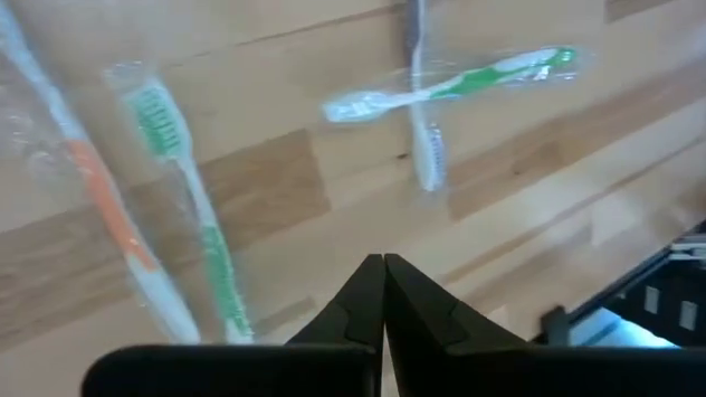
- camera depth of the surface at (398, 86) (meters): 0.196
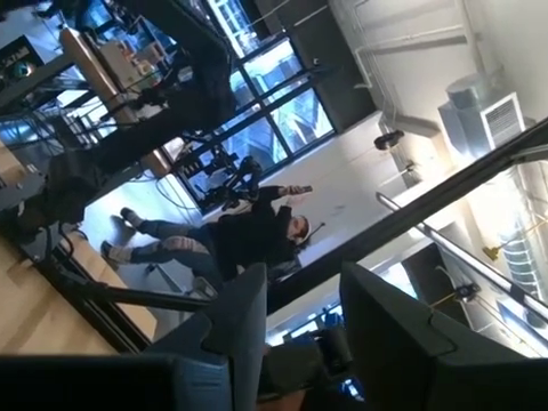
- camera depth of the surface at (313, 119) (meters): 4.741
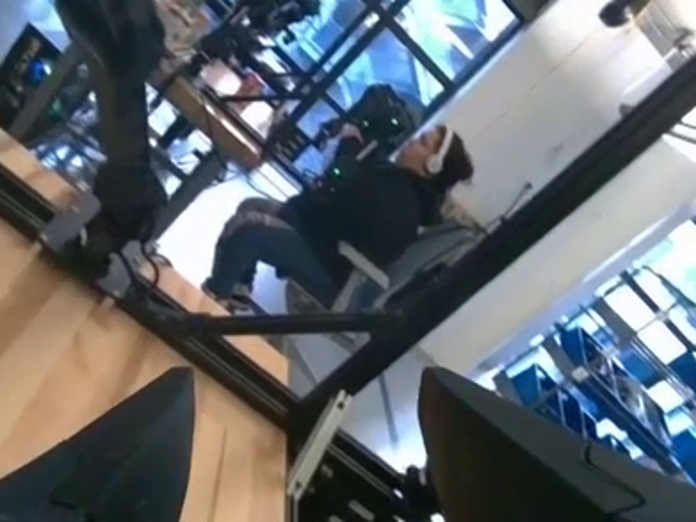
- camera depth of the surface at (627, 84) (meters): 4.399
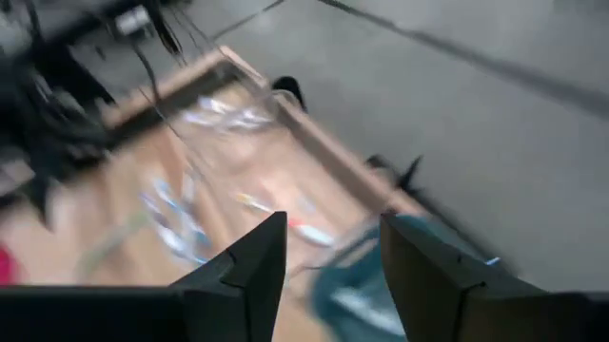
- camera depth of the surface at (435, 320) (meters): 0.069
